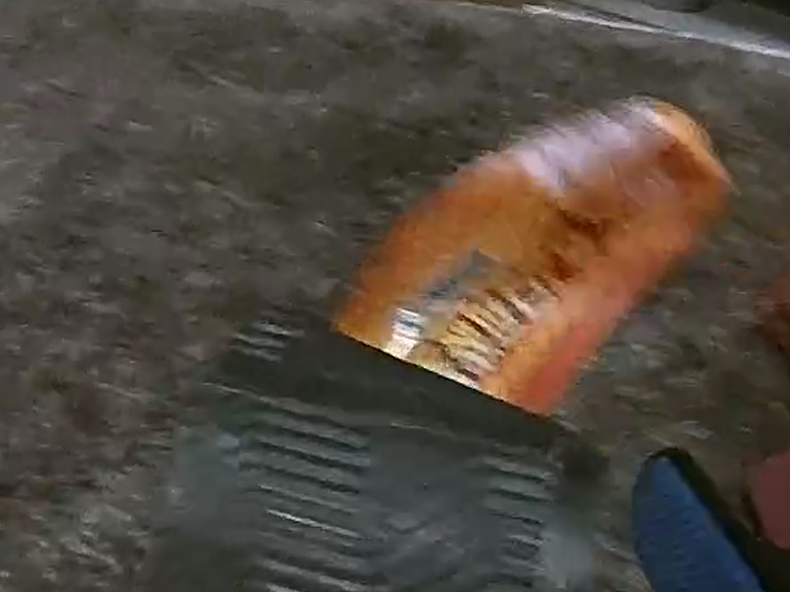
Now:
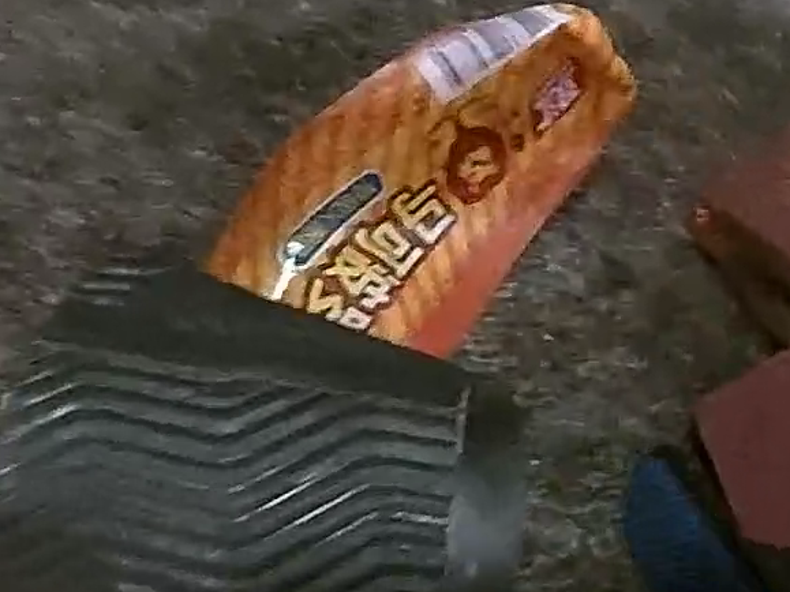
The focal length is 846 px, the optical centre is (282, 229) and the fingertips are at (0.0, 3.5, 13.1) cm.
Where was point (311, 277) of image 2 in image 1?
[430, 343]
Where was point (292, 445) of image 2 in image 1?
[418, 477]
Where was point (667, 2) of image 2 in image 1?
[748, 100]
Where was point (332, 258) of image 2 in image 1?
[447, 328]
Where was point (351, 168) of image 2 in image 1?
[464, 249]
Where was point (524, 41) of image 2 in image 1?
[619, 138]
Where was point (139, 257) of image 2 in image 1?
[277, 316]
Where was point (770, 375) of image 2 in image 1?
out of view
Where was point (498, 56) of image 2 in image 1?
[596, 153]
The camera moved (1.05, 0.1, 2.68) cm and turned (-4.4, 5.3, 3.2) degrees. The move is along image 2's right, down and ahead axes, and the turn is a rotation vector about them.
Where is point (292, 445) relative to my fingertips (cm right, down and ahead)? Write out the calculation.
Match in image 1: (418, 477)
Lens distortion: too large to triangulate
Depth: about 11.2 cm
Right of the camera = (x - centre x) * depth / focal length = (292 - 282) * 11.2 / 846 = 0.1 cm
Down from the camera = (y - centre y) * depth / focal length = (445 - 229) * 11.2 / 846 = 2.9 cm
From the fingertips = (right, down, depth) - fingertips = (0.1, 2.9, 11.2) - (0.0, 3.5, 13.1) = (0.1, -0.6, -1.9) cm
Between the fingers? maybe
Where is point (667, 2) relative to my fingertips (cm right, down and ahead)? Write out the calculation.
Match in image 1: (748, 100)
Lens distortion: too large to triangulate
Depth: about 30.8 cm
Right of the camera: about 15.6 cm
Down from the camera: about -9.2 cm
From the fingertips = (right, down, depth) - fingertips = (15.6, -9.2, 30.8) - (0.0, 3.5, 13.1) = (15.6, -12.7, 17.7) cm
Between the fingers? no
